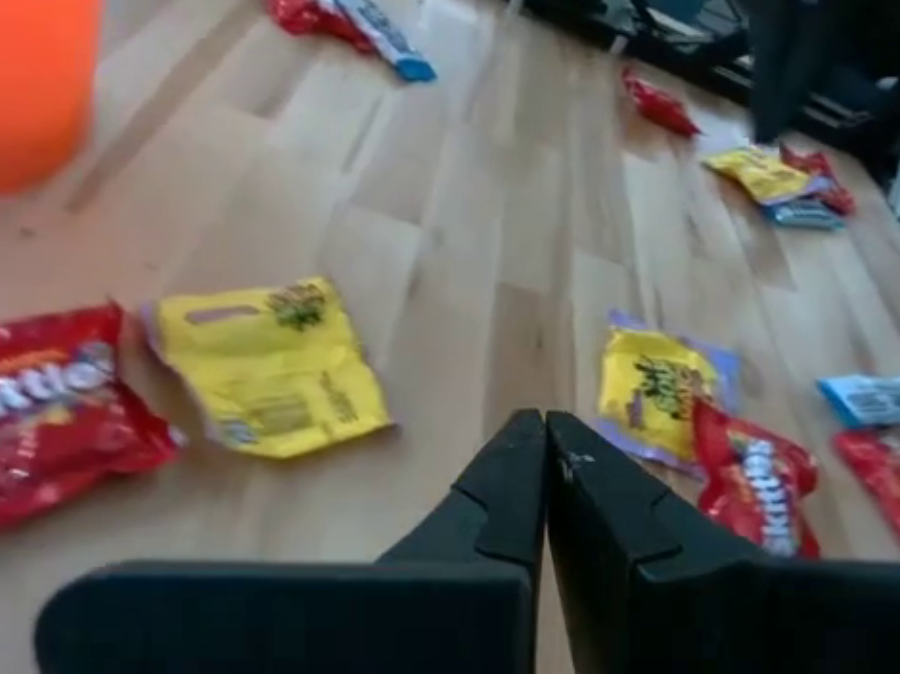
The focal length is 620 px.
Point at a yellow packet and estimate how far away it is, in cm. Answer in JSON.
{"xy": [261, 347], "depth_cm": 23.0}
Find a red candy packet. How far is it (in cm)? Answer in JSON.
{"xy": [14, 422], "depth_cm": 17.9}
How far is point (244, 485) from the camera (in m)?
0.204
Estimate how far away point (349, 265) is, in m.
0.287
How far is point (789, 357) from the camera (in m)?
0.374
